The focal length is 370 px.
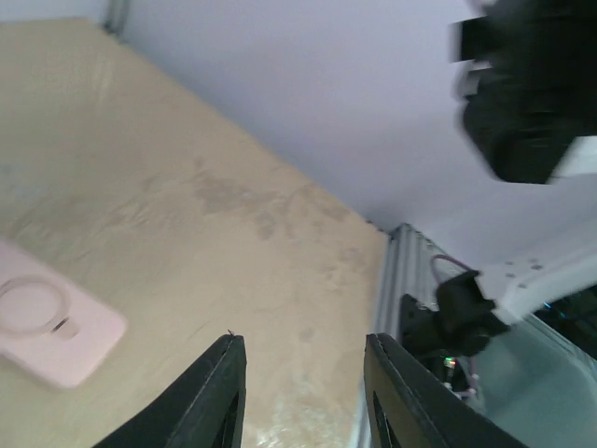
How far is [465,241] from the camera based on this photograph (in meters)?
0.786

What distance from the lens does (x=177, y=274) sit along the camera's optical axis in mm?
414

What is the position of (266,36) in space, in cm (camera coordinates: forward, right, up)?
(66.4, -6.1, 34.5)

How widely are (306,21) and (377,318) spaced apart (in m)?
0.516

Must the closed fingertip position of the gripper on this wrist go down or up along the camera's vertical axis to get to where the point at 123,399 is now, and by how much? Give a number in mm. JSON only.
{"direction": "down", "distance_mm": 114}

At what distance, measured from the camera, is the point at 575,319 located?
7.806 ft

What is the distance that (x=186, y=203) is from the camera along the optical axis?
1.620 feet

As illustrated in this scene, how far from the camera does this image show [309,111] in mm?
714

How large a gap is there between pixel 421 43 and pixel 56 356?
0.654 m

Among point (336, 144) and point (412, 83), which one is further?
point (336, 144)

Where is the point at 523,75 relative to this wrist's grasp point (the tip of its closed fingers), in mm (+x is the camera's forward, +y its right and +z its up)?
(76, 105, 105)

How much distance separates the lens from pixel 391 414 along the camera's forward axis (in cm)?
7.5

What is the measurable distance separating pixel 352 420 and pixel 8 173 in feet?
1.516

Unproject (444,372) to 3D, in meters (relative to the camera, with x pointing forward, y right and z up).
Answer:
(0.542, 0.217, -0.221)

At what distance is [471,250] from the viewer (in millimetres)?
795

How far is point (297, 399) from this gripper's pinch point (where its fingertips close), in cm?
33.3

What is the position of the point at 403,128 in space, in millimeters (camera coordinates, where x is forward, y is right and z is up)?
(687, 196, 183)

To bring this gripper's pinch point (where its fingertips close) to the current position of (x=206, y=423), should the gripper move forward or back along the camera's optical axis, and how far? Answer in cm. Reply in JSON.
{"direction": "back", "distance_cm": 3.0}

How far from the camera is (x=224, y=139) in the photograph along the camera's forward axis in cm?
64.7

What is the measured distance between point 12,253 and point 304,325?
31.6cm

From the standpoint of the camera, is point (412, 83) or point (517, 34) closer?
point (517, 34)

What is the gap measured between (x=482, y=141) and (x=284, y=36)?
19.94 inches

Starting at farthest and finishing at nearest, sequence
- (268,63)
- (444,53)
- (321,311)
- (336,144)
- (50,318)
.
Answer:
(336,144) → (268,63) → (444,53) → (321,311) → (50,318)

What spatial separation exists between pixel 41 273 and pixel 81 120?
0.843 feet

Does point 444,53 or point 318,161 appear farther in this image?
point 318,161

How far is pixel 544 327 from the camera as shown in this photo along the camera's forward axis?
2.759 feet

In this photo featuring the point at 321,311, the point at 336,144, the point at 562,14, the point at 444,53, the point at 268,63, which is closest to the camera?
the point at 562,14
